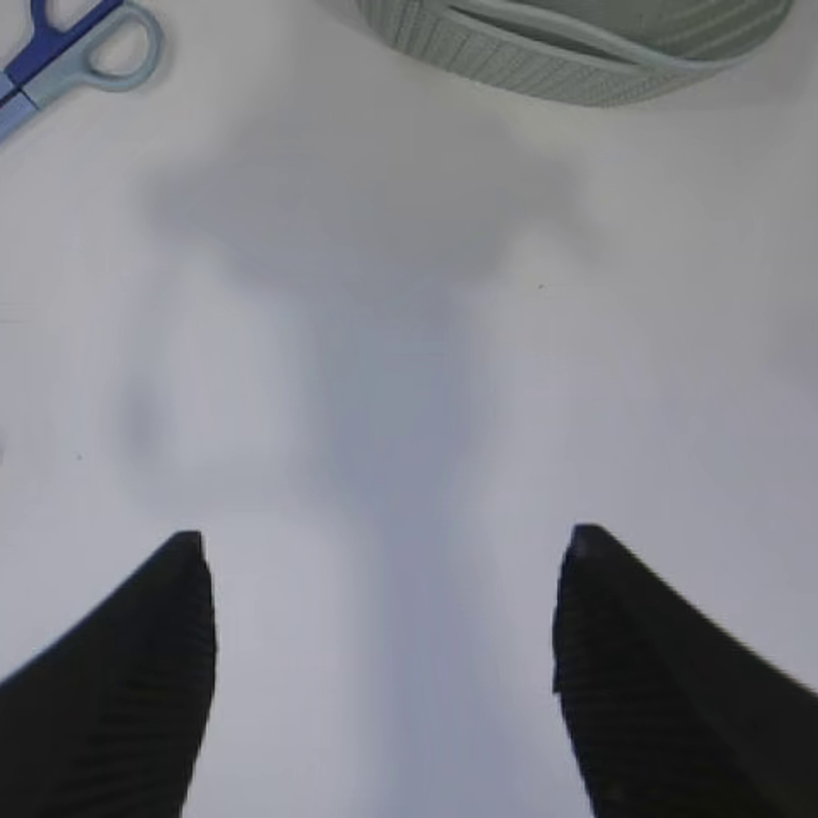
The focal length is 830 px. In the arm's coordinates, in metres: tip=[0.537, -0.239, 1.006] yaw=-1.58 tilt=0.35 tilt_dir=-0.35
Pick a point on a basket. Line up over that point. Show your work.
Basket: pixel (592, 51)
Going straight down, the gripper lands at: (308, 388)
Error right in the picture ≈ 0.087 m
Error up in the picture ≈ 0.112 m
Picture right, in the arm's axes = (cos(yaw), sin(yaw)) = (cos(-1.58), sin(-1.58)) = (-0.009, -1.000)
Picture up, in the arm's axes = (-sin(yaw), cos(yaw)) = (1.000, -0.009)
Move = error right · picture right + error up · picture up = 0.087 · (-0.009, -1.000) + 0.112 · (1.000, -0.009) = (0.111, -0.088) m
Goal = tip + move = (0.537, -0.239) + (0.111, -0.088) = (0.648, -0.327) m
Distance to move = √(0.111² + (-0.088)²) = 0.142 m
Lined up to begin with (within 0.02 m)? 0.142 ≥ 0.02, so no
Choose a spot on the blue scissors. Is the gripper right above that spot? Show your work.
Blue scissors: pixel (21, 94)
Going straight down, the gripper lands at: (308, 388)
Error right in the picture ≈ -0.103 m
Error up in the picture ≈ 0.111 m
Picture right, in the arm's axes = (cos(yaw), sin(yaw)) = (cos(-1.58), sin(-1.58)) = (-0.009, -1.000)
Picture up, in the arm's axes = (-sin(yaw), cos(yaw)) = (1.000, -0.009)
Move = error right · picture right + error up · picture up = -0.103 · (-0.009, -1.000) + 0.111 · (1.000, -0.009) = (0.112, 0.102) m
Goal = tip + move = (0.537, -0.239) + (0.112, 0.102) = (0.649, -0.137) m
Distance to move = √(0.112² + 0.102²) = 0.151 m
Lined up (within 0.02 m)? 0.151 ≥ 0.02, so no
